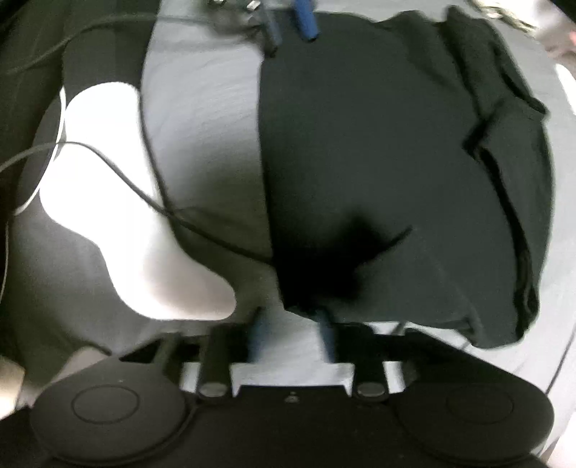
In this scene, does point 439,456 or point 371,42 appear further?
point 371,42

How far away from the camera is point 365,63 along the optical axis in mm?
191

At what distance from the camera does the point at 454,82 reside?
194 mm

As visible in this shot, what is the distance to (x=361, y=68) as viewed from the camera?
191 mm

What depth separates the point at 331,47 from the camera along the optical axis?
19.2 cm

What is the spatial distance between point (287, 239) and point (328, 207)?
1.46 inches

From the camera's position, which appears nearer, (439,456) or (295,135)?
(439,456)

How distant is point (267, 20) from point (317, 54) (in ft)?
0.20

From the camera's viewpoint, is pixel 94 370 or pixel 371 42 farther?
pixel 371 42

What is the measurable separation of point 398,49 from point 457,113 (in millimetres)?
86

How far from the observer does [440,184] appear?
0.621 feet

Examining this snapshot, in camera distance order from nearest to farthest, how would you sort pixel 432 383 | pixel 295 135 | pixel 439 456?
1. pixel 439 456
2. pixel 432 383
3. pixel 295 135

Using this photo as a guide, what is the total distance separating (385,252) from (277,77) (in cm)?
16.6

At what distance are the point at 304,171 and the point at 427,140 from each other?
0.11 m

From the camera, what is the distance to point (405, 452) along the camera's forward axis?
0.118ft

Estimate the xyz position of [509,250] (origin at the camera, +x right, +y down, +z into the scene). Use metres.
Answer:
(0.215, 0.001, 0.201)

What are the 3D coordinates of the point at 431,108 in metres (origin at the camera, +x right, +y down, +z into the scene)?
(0.125, -0.127, 0.194)

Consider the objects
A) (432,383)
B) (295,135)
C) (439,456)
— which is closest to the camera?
(439,456)

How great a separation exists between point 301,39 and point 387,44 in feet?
0.28

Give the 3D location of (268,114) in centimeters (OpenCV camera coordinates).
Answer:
(-1.9, -10.5, 18.9)

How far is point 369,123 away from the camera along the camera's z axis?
0.606 feet

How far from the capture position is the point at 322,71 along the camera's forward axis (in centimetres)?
19.0

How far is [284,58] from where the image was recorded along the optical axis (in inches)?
7.42
